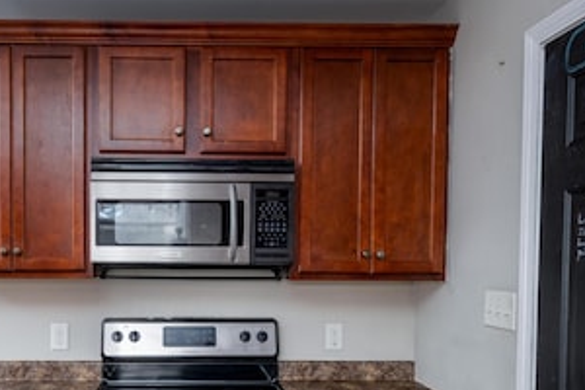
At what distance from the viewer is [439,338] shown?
7.55 feet

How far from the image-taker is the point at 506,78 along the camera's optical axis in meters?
1.99

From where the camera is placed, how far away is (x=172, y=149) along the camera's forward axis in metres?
2.08

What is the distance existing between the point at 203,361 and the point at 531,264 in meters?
1.29

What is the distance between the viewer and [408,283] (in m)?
2.57

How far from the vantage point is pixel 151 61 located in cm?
210

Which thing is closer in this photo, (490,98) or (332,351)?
(490,98)

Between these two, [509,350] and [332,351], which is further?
[332,351]

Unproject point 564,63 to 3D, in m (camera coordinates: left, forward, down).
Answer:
(-0.71, 1.70, -0.34)

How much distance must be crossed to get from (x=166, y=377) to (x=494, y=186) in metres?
1.45

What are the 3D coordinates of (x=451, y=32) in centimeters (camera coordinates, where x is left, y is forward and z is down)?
(-57, 232, -59)

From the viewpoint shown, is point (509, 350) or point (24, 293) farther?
point (24, 293)

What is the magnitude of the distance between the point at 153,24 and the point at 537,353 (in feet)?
5.62

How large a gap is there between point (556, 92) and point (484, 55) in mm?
472

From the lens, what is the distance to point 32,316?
2193mm

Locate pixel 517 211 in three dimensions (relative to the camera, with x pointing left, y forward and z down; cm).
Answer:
(-67, 185, 7)

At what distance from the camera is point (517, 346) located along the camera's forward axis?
177 cm

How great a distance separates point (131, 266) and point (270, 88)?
2.86 ft

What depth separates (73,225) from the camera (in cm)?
198

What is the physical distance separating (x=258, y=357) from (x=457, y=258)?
901mm

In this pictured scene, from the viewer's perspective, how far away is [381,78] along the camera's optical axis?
228cm
